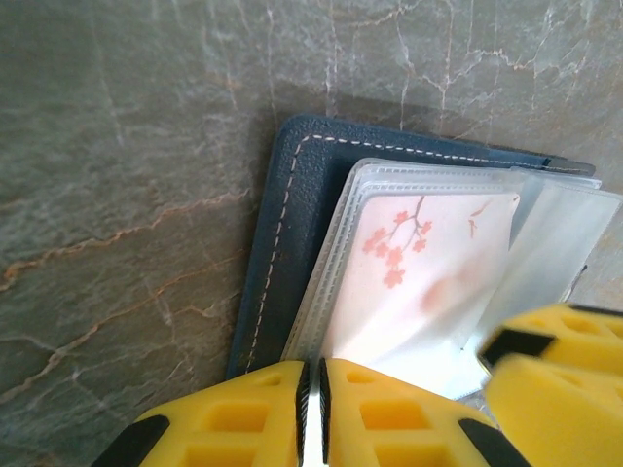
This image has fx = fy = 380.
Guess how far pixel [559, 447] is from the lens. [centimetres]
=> 8.7
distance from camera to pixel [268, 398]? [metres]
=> 0.070
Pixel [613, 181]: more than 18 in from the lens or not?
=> Nope
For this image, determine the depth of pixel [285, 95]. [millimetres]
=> 65
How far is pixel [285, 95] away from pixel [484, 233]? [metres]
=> 0.073
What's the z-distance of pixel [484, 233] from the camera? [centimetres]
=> 10.8
